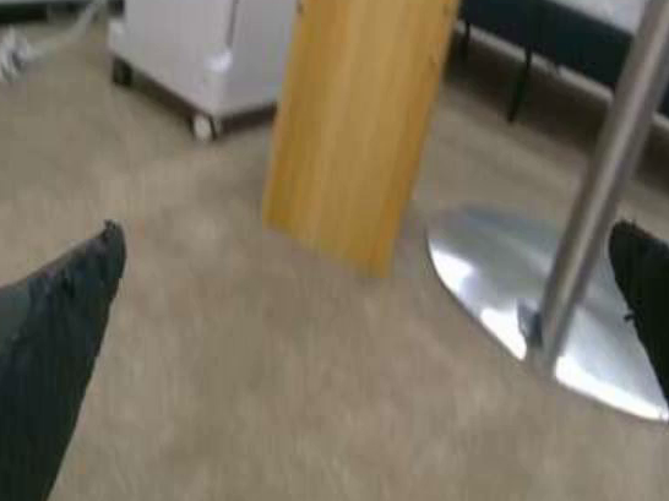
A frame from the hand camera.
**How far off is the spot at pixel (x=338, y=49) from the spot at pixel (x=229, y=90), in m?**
0.365 m.

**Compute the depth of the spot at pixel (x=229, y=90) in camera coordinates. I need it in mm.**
1204 mm.

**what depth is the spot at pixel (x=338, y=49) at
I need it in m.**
0.913 m.

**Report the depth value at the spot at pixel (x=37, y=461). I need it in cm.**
8.2 cm.

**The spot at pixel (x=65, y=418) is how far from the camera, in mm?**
91 mm.

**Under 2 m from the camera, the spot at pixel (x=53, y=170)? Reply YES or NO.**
YES.

